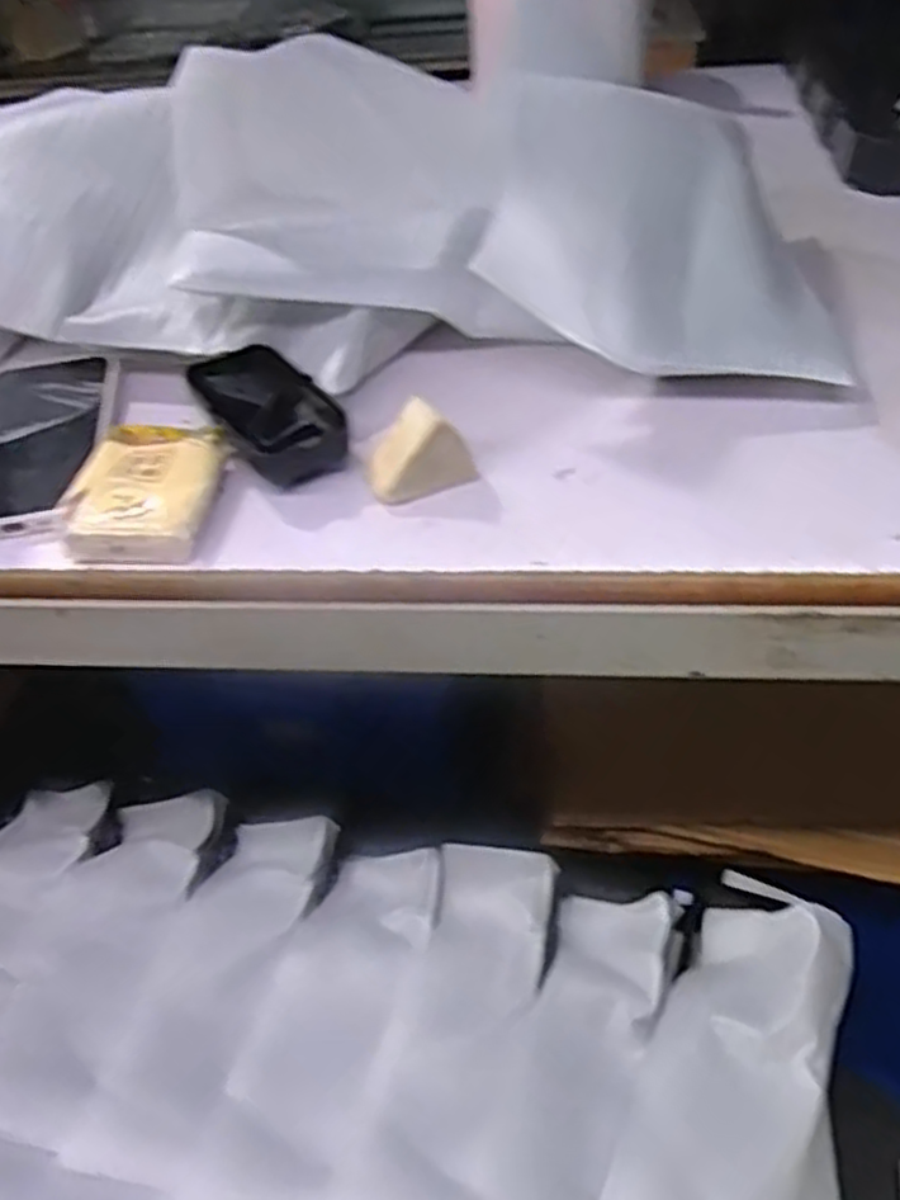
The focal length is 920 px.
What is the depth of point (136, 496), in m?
0.40
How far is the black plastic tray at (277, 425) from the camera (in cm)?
45.2
